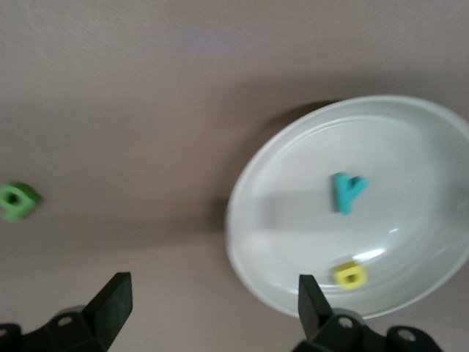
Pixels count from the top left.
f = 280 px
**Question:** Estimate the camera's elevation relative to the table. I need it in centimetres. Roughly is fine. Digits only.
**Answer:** 21

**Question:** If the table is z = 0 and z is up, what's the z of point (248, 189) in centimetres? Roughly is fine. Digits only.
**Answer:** 2

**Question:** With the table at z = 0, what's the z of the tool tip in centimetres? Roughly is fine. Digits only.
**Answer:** 8

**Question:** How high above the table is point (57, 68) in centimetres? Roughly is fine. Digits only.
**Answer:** 0

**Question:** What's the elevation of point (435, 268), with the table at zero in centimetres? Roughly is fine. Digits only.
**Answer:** 2

